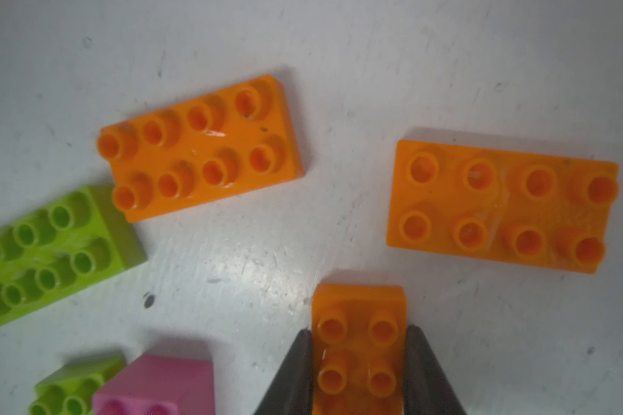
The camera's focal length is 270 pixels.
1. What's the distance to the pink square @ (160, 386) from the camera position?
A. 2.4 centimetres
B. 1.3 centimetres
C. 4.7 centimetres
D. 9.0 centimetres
D.
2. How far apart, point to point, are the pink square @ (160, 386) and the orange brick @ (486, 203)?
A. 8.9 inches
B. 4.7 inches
B.
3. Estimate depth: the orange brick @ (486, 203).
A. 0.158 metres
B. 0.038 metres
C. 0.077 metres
C.
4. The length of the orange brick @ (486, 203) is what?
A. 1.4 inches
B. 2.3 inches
B.
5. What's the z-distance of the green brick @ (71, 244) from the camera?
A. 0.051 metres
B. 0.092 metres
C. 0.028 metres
B.
